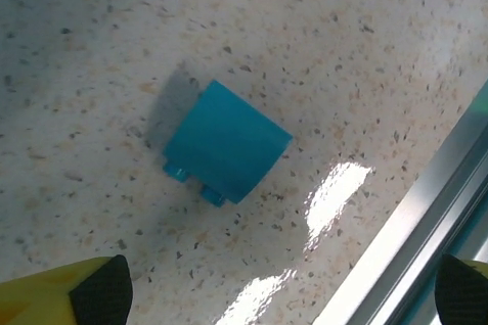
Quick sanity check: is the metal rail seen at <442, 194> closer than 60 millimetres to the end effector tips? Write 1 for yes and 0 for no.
0
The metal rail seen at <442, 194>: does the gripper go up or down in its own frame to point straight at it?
down
